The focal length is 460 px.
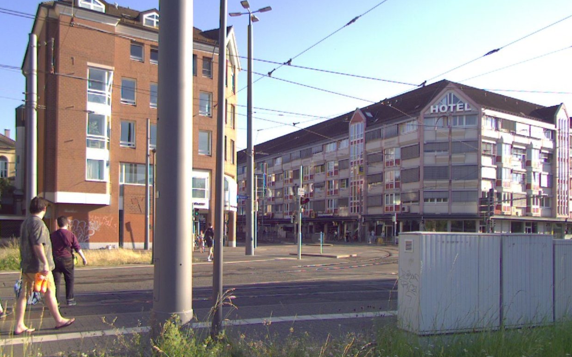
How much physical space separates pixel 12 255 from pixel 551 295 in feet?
22.6

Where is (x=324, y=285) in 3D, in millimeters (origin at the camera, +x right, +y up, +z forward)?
(909, -2505, 11093)

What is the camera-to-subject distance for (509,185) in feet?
212

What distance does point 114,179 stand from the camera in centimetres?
3423

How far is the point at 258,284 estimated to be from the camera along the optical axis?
37.0 ft

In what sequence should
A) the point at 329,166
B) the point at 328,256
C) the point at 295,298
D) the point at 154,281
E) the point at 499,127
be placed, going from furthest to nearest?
1. the point at 329,166
2. the point at 499,127
3. the point at 328,256
4. the point at 295,298
5. the point at 154,281

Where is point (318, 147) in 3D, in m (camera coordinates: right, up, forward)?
(5.29, 4.95, 80.16)

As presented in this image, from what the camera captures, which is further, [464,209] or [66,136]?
[464,209]

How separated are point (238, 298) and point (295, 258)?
12.1 metres

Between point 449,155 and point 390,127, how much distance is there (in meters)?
8.93

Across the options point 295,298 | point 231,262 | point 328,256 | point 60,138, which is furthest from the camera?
point 60,138

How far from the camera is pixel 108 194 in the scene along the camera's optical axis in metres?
33.4

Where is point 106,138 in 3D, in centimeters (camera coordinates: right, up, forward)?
(-1361, 297, 3372)

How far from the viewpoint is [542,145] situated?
69.3 m

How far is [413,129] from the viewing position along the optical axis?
204 ft

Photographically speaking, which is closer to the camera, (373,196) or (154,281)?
(154,281)

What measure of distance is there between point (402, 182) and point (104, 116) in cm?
4230

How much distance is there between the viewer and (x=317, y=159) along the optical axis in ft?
263

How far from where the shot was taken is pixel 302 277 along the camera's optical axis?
42.6ft

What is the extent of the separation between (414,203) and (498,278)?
57.8 meters

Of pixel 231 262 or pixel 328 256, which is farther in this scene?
pixel 328 256

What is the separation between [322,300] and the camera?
854 centimetres

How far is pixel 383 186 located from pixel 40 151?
46.6 meters
